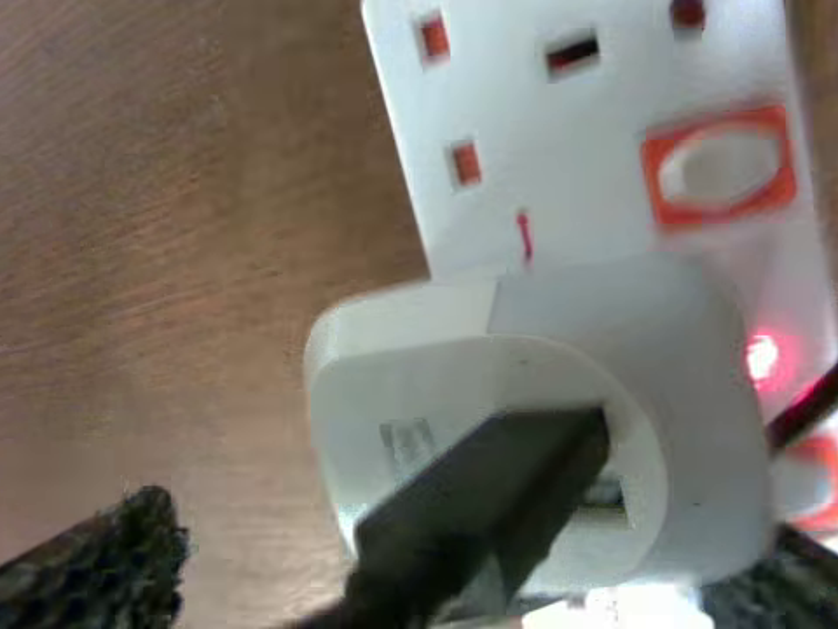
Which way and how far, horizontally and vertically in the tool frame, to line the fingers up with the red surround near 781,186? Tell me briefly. The gripper should go 2.0in right and 2.1in up.
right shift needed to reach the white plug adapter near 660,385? yes
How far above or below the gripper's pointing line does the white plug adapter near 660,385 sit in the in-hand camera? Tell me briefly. 1.4in up.
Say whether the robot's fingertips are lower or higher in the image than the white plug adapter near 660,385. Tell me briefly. In the image, the robot's fingertips appear lower than the white plug adapter near 660,385.
